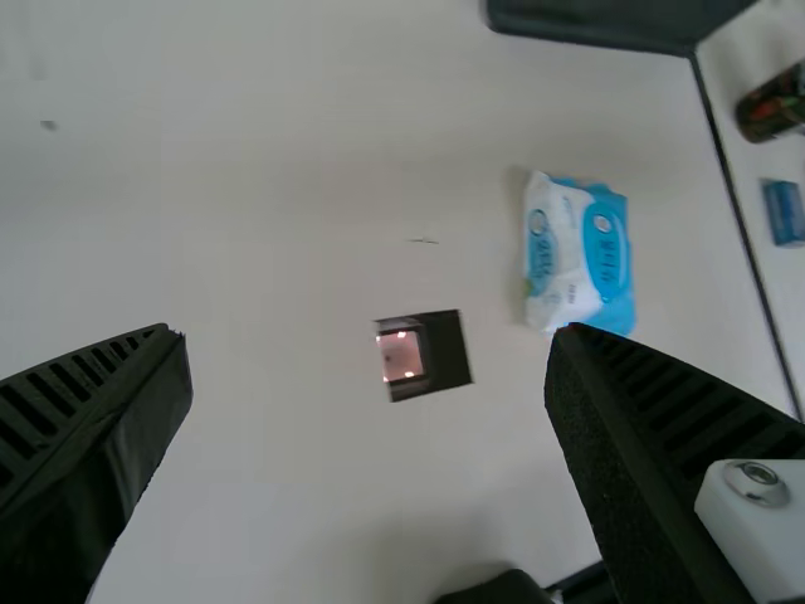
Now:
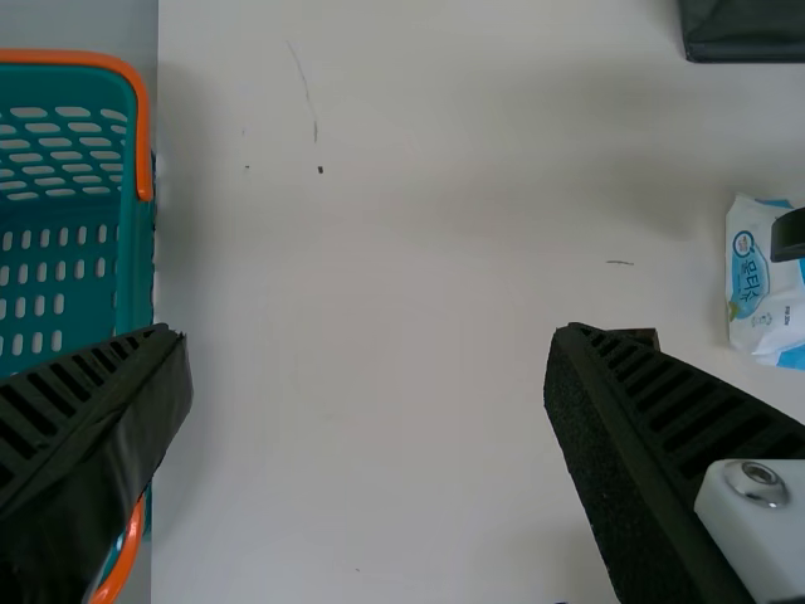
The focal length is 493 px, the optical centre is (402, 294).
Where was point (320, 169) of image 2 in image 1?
[45, 120]
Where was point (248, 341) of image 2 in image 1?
out of view
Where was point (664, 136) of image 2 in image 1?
[468, 107]
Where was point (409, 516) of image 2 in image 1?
[185, 552]
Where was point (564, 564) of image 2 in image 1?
[366, 568]
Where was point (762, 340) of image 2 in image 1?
[552, 317]
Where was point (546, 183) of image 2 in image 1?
[345, 152]
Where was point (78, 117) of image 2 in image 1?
out of view
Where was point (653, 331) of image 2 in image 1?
[456, 313]
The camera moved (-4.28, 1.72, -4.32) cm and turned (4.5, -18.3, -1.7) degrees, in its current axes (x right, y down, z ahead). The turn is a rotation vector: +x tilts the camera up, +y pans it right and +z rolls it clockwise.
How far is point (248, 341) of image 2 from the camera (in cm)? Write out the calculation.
In image 1: out of view, so can't triangulate
Depth by eye: about 36.2 cm
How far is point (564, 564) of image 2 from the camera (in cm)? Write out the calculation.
In image 1: (366, 568)
Lens distortion: small
Corrected for the turn = (366, 568) rotated by (-4.5, 18.3, 1.7) degrees = (519, 631)
Disparity in y = 631 - 564 = 67 px
Pixels from centre = 631 - 294 = 337 px
Depth = (focal length * move down - pixels from centre * move ahead) / disparity = (493 * 1.72 - 337 * (-4.32)) / 67 = (847.96 - (-1455.84)) / 67 = 2303.8 / 67 = 34.4 cm
